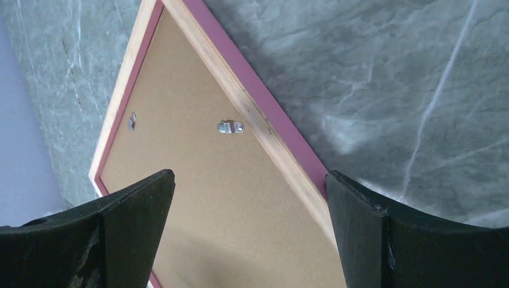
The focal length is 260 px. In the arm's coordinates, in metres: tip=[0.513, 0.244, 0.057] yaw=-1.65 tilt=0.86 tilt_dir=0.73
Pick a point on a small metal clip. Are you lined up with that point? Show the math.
Small metal clip: pixel (228, 127)
Going straight down, the gripper lands at: (276, 162)
Offset right in the picture ≈ -0.046 m
Offset up in the picture ≈ 0.014 m
Picture right, in the arm's axes = (cos(yaw), sin(yaw)) = (cos(-1.65), sin(-1.65)) = (-0.079, -0.997)
Picture up, in the arm's axes = (-sin(yaw), cos(yaw)) = (0.997, -0.079)
Move = offset right × picture right + offset up × picture up = -0.046 × (-0.079, -0.997) + 0.014 × (0.997, -0.079) = (0.018, 0.045) m
Target = tip + move = (0.513, 0.244) + (0.018, 0.045) = (0.531, 0.289) m
Length of the move = √(0.018² + 0.045²) = 0.048 m
Lined up (within 0.02 m)? 0.048 ≥ 0.02, so no
